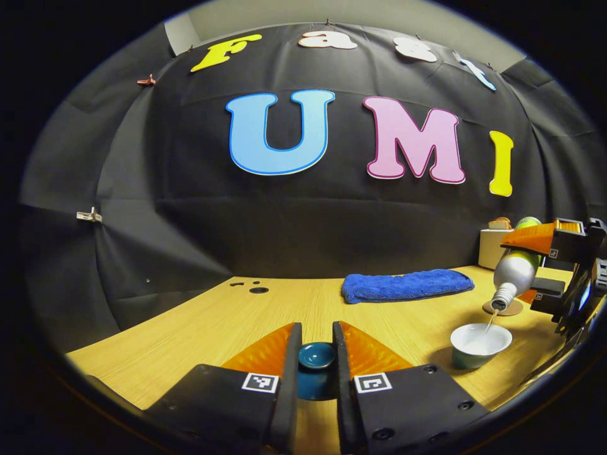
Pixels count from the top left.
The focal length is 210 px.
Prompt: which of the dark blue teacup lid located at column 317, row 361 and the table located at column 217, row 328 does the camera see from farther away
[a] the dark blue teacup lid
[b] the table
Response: [b] the table

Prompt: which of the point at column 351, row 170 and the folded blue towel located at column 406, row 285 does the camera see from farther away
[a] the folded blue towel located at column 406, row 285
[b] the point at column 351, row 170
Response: [b] the point at column 351, row 170

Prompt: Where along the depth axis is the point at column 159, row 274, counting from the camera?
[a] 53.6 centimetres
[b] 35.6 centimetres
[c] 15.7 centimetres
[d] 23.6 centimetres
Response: [a] 53.6 centimetres

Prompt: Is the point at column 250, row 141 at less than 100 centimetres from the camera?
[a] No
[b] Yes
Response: [b] Yes

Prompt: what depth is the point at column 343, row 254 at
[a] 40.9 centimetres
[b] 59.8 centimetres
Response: [b] 59.8 centimetres

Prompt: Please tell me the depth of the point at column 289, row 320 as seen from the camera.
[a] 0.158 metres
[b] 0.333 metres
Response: [b] 0.333 metres

